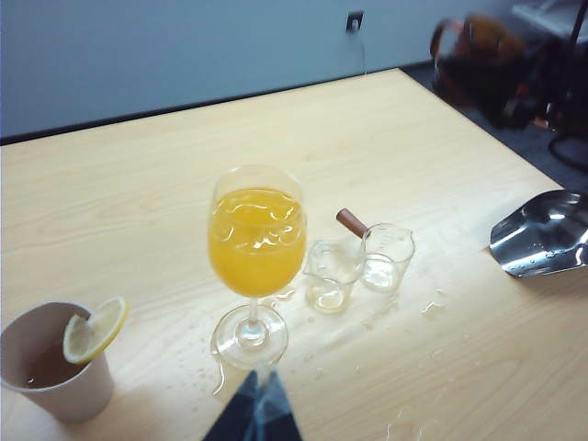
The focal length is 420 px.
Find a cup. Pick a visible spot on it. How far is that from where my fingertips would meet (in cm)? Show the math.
Where the fingertips would meet: pixel (261, 388), depth ≈ 9.5 cm
Cup: pixel (80, 392), depth ≈ 31.9 cm
Ahead = object depth − fingertip depth = 31.9 − 9.5 = 22.4 cm
Right of the fingertips ≈ -15.9 cm
Down from the fingertips ≈ 9.2 cm
Straight-line distance = √(ahead² + right² + down²) = √(22.4² + (-15.9)² + 9.2²) = 29.0 cm
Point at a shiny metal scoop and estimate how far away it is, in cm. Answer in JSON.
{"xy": [542, 239], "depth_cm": 55.5}
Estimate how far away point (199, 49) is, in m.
1.89
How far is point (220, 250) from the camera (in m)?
0.30
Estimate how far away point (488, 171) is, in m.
0.68
